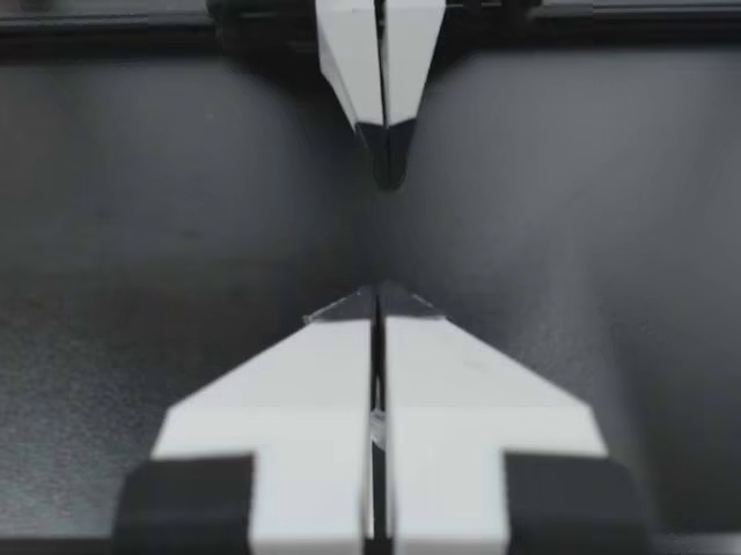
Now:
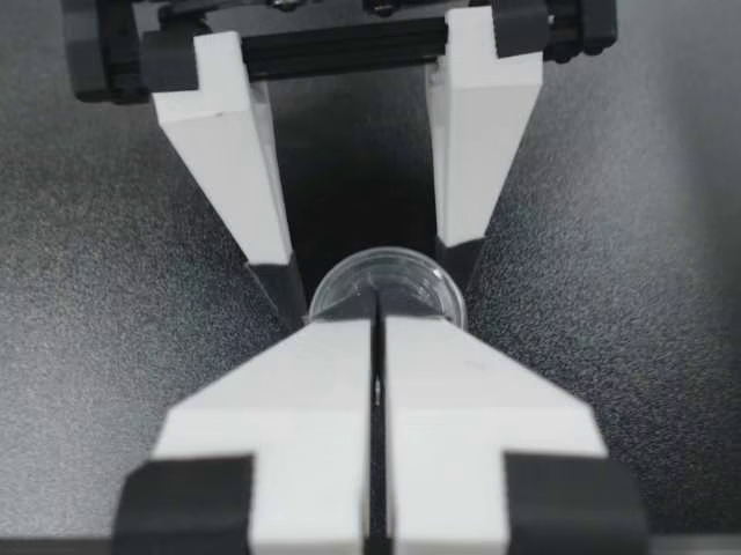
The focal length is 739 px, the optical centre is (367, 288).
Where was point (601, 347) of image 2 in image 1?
hidden
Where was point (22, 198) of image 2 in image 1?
[156, 306]
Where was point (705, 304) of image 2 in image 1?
[613, 388]
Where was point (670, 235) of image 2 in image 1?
[590, 346]
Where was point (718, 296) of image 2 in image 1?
[621, 383]
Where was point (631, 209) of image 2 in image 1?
[564, 329]
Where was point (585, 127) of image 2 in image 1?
[534, 280]
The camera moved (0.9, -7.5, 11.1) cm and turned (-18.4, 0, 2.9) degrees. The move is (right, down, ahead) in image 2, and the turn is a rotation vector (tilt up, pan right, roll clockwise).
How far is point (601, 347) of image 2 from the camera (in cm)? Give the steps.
Match in image 1: hidden, so can't triangulate
Depth ~ 22.7 cm
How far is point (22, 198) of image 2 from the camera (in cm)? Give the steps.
Match in image 1: (156, 306)
Lens distortion: small
With the camera's turn undone = (156, 306) rotated by (18.4, 0, -2.9) degrees = (142, 74)
Disparity in y = 74 - 198 = -124 px
Pixels from centre = 74 - 288 = -214 px
Depth = (focal length * move down - pixels from centre * move ahead) / disparity = (739 * (-7.5) - (-214) * 11.1) / (-124) = (-5542.5 - (-2375.4)) / (-124) = -3167.1 / (-124) = 25.5 cm
